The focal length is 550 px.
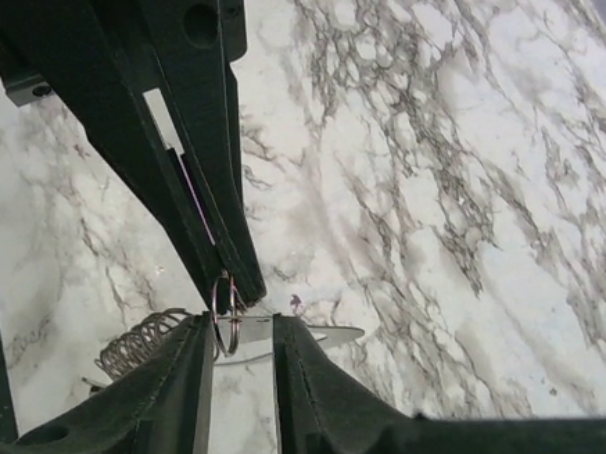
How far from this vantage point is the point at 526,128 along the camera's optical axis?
583 millimetres

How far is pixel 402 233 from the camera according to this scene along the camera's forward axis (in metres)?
0.480

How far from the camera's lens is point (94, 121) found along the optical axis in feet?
0.410

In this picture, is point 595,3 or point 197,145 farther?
point 595,3

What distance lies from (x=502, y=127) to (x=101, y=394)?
554 millimetres

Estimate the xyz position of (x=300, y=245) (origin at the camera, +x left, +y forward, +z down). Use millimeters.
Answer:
(3, 441, 15)

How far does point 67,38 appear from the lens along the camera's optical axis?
0.112 meters

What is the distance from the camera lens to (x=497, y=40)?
2.024ft

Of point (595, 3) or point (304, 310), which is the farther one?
point (595, 3)

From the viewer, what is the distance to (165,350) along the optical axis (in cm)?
11.1

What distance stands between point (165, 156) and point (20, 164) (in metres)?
0.302

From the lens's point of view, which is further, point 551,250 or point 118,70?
point 551,250

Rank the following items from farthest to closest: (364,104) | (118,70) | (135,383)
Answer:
(364,104) → (118,70) → (135,383)

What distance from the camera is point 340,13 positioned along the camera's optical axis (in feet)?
1.799

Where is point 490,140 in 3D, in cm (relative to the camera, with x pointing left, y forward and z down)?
(-18.5, 55.8, -8.5)

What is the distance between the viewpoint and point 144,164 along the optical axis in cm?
13.4

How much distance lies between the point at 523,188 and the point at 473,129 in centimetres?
7.5

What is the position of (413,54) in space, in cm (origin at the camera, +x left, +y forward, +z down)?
(-11.0, 56.3, -17.2)

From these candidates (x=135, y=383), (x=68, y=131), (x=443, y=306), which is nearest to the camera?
(x=135, y=383)

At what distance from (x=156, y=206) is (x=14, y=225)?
281 mm

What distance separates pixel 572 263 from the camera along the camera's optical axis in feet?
1.765

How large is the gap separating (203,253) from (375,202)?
346 mm

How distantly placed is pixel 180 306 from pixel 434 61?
36.4cm
